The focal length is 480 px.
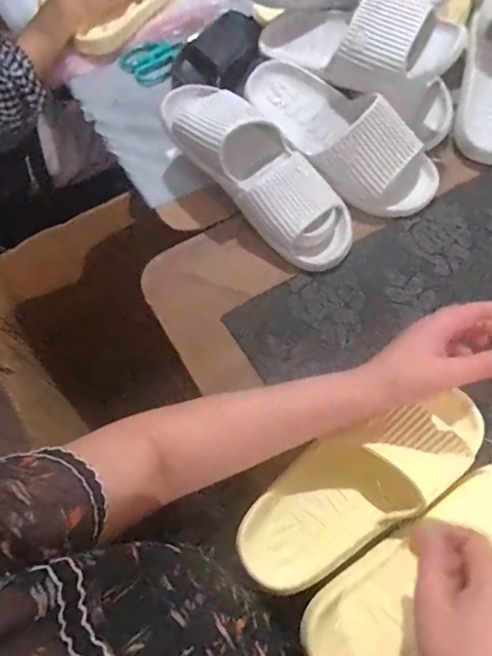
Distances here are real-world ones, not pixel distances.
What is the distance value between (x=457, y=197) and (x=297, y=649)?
1.776 ft

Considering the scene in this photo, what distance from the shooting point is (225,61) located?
69.3 cm

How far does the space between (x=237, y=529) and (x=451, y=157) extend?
543 mm

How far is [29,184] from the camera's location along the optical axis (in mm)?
897

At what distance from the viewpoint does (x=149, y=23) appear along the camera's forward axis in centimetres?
74.3

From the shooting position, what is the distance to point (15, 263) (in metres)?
0.635

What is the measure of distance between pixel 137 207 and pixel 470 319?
0.473 metres

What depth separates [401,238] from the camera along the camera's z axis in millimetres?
590

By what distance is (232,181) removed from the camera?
21.90 inches

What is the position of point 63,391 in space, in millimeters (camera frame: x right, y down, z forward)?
(-272, 94, 710)

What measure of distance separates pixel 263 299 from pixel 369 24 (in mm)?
341

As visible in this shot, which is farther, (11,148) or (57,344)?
(11,148)

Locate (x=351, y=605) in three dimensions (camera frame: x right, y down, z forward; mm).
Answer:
(94, 247, 426)

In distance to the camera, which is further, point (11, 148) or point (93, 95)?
point (11, 148)

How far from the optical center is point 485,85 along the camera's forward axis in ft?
2.143

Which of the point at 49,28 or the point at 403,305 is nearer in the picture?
the point at 403,305

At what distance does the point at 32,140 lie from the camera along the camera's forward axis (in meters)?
0.827

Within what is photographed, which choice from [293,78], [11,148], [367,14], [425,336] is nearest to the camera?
[425,336]

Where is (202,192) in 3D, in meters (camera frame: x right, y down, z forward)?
(-0.056, -0.175, 0.616)

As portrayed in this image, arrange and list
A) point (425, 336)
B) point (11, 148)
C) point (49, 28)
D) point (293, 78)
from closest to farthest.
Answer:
point (425, 336) → point (293, 78) → point (49, 28) → point (11, 148)

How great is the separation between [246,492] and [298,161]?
0.381 metres

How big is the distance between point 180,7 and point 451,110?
45.6 centimetres

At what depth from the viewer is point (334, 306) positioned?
0.549 m
